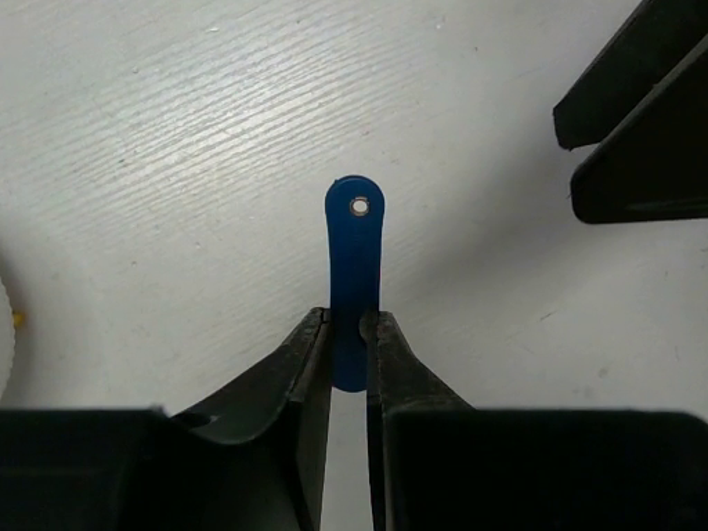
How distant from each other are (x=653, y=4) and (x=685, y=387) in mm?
278

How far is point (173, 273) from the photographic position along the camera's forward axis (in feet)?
0.969

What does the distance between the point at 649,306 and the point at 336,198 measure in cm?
26.7

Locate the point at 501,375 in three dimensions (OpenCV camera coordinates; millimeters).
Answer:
(88, 65, 320)

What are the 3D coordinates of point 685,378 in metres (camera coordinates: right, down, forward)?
(0.208, 0.071, 0.331)

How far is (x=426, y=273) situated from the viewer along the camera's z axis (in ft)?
1.011

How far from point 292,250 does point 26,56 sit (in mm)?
165

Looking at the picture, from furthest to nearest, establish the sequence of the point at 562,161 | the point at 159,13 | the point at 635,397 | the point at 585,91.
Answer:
the point at 635,397
the point at 562,161
the point at 159,13
the point at 585,91

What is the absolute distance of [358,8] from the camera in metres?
0.288

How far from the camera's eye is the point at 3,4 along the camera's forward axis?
272 millimetres

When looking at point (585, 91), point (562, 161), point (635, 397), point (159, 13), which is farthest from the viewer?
point (635, 397)

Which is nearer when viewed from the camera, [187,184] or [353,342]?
[353,342]

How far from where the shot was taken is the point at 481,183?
1.001 feet

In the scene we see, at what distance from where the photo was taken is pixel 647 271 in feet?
1.053

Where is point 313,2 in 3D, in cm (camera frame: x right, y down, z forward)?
(-2.1, -13.9, 28.5)

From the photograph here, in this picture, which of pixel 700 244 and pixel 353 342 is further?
pixel 700 244

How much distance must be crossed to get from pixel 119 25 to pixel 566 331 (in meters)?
0.298

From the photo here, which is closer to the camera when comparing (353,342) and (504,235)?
(353,342)

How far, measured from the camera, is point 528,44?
299 mm

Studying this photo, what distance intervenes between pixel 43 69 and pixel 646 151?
286 mm

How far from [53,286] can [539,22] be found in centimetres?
30.1

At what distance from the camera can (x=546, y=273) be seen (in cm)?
31.5

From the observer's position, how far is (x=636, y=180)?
0.109 m
